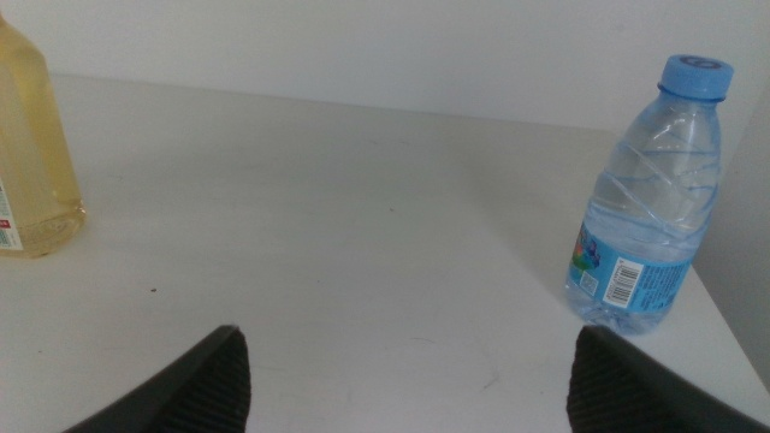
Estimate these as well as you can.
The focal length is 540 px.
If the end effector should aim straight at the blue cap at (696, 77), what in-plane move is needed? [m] 0.144 m right; 0.041 m up
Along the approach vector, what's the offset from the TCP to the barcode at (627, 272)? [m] About 0.184 m
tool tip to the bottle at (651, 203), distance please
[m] About 0.228 m
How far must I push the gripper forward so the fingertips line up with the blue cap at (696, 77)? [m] About 0.174 m
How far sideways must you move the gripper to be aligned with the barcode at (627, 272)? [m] 0.132 m right
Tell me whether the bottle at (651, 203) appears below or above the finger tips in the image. Above
